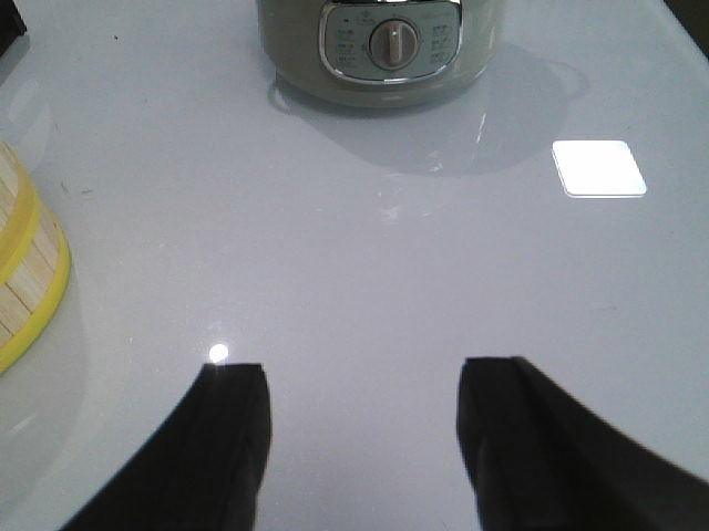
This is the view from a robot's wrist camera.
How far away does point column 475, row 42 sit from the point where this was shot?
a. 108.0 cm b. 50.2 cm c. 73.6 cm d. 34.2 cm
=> b. 50.2 cm
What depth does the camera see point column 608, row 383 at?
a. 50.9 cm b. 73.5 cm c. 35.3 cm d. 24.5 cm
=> c. 35.3 cm
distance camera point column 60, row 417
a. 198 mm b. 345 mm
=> b. 345 mm
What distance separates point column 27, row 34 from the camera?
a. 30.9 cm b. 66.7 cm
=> b. 66.7 cm
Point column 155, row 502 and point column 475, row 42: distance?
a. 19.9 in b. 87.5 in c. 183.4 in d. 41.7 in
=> a. 19.9 in
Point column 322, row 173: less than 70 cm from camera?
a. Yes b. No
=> a. Yes
